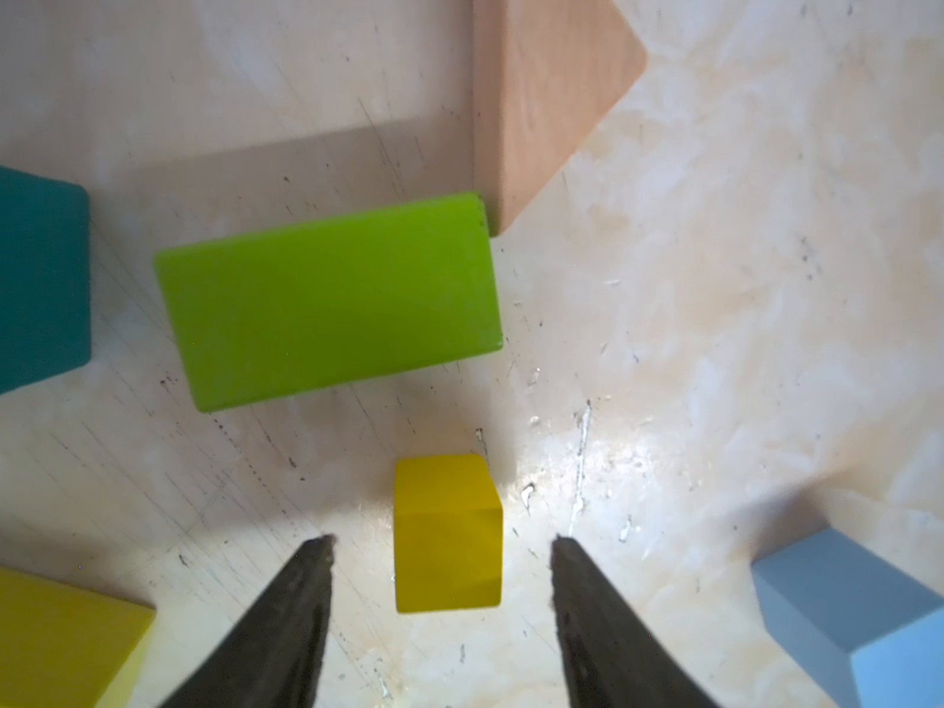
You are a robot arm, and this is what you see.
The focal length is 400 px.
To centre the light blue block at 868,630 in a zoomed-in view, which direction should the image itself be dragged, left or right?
Left.
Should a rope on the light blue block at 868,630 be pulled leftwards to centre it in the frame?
Yes.
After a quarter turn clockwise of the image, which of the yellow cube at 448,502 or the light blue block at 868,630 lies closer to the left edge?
The light blue block.
